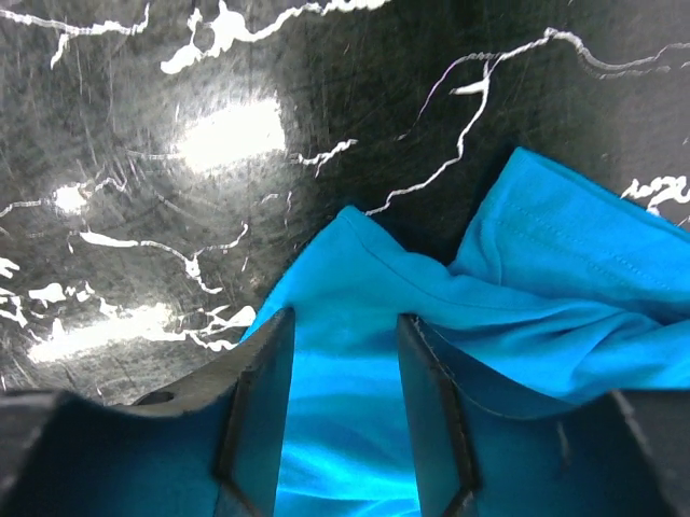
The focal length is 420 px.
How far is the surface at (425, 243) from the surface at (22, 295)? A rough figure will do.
Approximately 16cm.

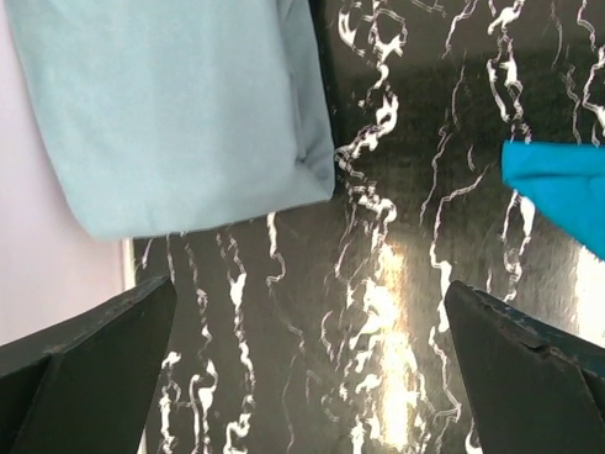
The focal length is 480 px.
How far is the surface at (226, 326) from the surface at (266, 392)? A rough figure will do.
Approximately 7cm.

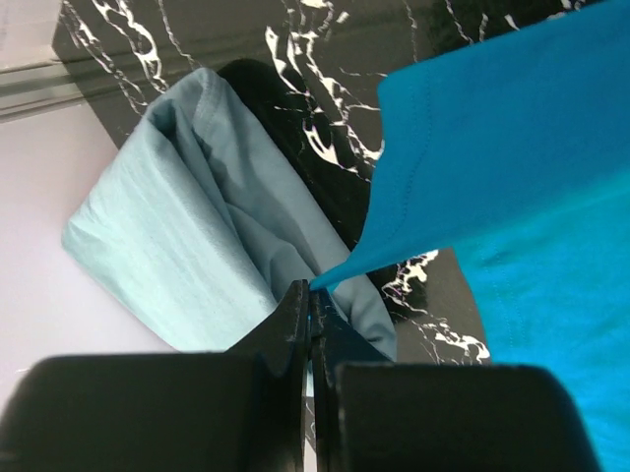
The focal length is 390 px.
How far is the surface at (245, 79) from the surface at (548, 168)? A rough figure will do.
Approximately 17cm.

